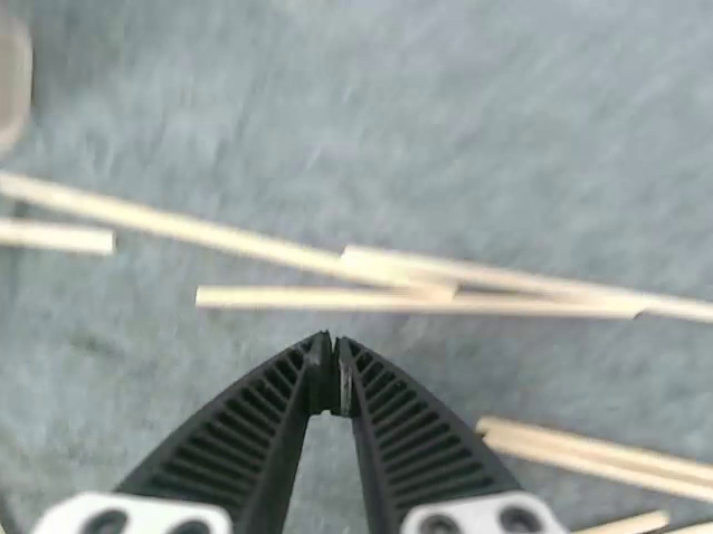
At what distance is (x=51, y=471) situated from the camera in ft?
0.602

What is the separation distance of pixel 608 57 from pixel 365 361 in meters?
0.281

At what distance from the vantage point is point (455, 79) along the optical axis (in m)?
0.286

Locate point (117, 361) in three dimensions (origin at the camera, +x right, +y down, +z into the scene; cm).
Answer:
(-9.5, 3.8, 20.2)

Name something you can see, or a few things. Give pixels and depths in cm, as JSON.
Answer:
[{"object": "longer stick", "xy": [222, 238], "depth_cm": 22.8}]

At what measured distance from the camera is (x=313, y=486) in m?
0.192

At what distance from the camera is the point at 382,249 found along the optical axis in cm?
23.6

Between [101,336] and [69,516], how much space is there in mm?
149

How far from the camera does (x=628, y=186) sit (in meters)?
0.269

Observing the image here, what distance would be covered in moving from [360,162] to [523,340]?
0.115m

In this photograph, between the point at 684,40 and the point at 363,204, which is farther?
the point at 684,40

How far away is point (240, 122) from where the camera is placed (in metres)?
0.257

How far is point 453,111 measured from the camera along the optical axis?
27.6 centimetres

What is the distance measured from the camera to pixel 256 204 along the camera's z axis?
238 millimetres

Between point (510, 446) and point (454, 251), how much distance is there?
0.288 feet

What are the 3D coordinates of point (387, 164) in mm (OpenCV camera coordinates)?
(16, -52, 256)

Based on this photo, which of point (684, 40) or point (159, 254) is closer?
point (159, 254)
